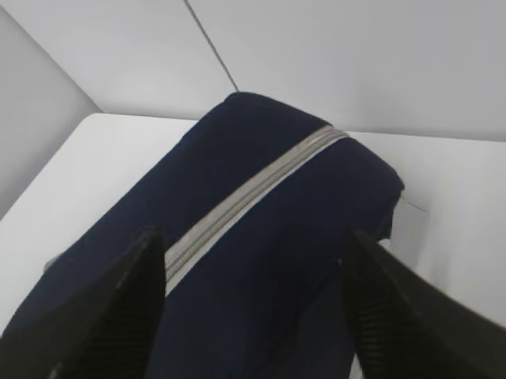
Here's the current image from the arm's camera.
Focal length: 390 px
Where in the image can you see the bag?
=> column 261, row 260
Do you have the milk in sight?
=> No
